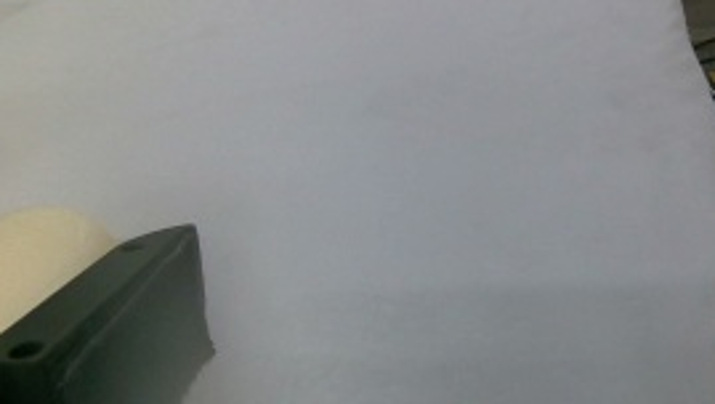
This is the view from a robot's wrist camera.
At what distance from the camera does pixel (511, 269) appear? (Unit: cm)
Around 16.9 cm.
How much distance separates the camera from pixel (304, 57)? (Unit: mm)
Approximately 307 mm.
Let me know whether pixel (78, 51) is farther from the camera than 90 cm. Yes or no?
No.
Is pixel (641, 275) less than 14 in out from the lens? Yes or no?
Yes.
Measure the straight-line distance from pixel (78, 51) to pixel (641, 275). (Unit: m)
0.351 m
